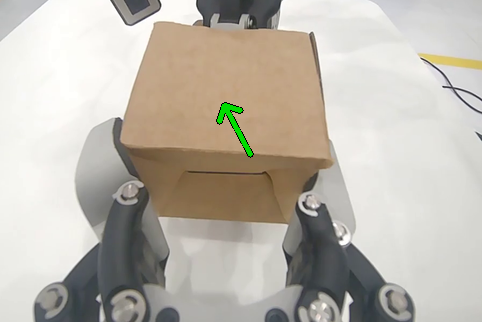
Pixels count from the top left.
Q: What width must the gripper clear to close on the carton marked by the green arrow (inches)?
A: 3.1 inches.
